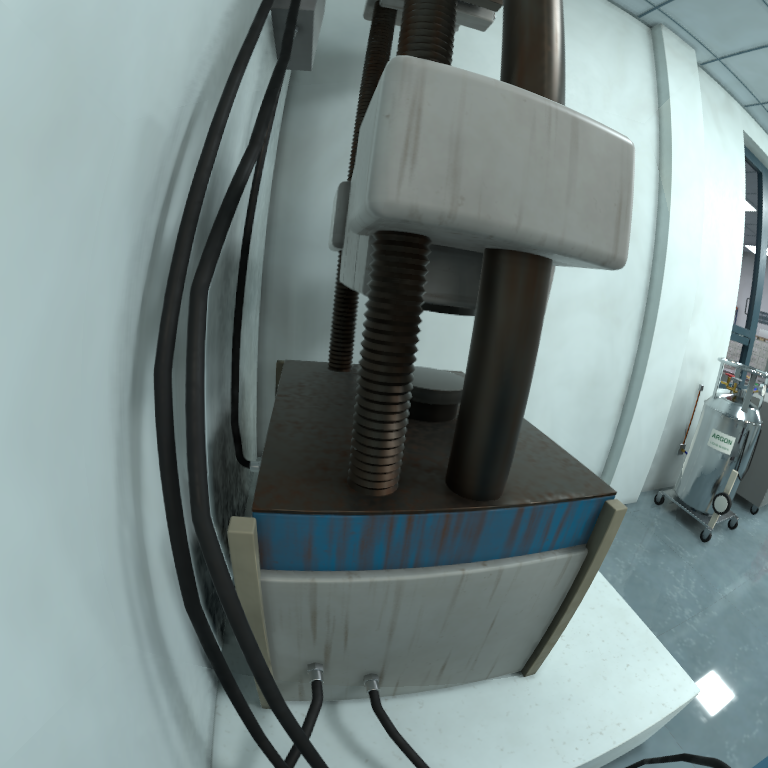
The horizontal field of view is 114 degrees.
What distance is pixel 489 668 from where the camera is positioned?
24.58 inches

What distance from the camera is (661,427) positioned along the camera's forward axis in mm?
1802

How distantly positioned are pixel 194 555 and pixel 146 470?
10.27 inches

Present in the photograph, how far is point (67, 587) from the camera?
18.5 cm

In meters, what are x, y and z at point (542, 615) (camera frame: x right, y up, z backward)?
(0.298, -0.435, -0.591)

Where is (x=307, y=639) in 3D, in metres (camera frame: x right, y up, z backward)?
(-0.118, -0.394, -0.497)

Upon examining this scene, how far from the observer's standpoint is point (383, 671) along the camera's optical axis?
559 millimetres

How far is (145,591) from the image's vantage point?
32.8 centimetres

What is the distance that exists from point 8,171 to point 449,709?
0.95m

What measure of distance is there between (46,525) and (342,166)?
1.38 metres

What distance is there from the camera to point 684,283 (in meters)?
1.55

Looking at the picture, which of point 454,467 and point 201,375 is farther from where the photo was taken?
point 454,467

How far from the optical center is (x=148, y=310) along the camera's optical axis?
1.172ft

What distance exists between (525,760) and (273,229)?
64.55 inches

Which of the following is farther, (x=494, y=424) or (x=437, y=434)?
(x=437, y=434)

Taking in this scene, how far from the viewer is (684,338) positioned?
5.425ft

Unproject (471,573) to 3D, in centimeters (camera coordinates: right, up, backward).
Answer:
(12.8, -27.7, -50.8)

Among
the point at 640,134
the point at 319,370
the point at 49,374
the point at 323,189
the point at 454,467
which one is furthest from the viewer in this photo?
the point at 640,134

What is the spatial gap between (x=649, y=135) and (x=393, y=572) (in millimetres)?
2246

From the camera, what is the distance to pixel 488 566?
1.699 ft

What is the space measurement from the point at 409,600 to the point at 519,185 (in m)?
0.55

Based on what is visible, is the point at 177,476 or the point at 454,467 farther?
the point at 454,467

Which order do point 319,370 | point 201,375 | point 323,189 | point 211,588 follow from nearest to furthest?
point 201,375 → point 211,588 → point 319,370 → point 323,189
